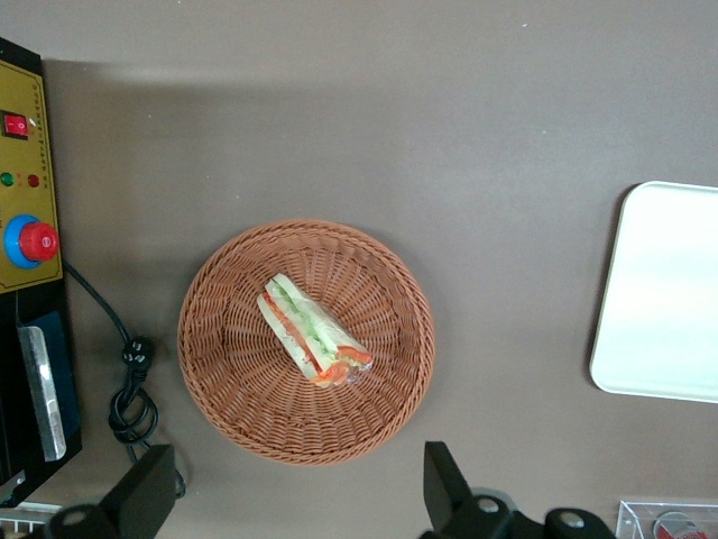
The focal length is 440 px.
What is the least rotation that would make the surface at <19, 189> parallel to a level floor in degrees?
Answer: 88 degrees
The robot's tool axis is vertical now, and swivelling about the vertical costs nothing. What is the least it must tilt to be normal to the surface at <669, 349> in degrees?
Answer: 1 degree
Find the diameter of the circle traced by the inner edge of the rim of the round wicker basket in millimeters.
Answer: 271mm
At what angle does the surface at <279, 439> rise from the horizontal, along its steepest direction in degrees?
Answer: 56 degrees
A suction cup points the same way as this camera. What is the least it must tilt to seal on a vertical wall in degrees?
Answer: 82 degrees
